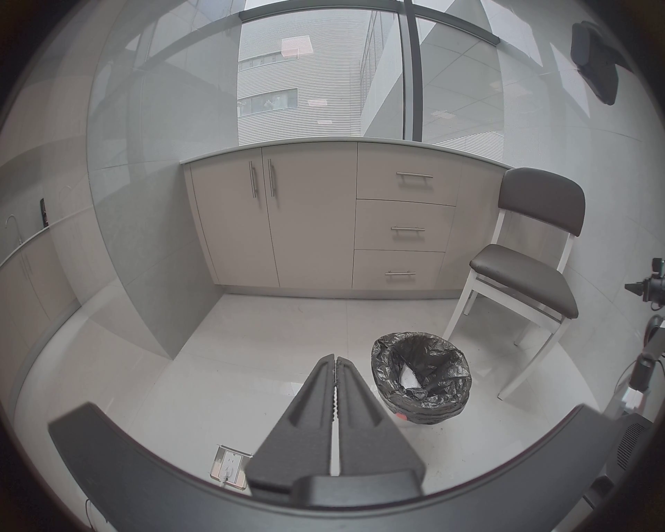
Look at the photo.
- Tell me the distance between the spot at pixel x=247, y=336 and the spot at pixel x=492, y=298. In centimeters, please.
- ~97.9 centimeters
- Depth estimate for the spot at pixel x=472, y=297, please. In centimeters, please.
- ~79.2 centimeters
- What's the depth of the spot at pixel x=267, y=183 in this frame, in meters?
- ~0.670 meters
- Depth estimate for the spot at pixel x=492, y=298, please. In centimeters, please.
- ~43.2 centimeters
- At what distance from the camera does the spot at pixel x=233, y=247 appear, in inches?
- ~32.1 inches
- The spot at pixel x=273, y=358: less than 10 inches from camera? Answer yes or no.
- no
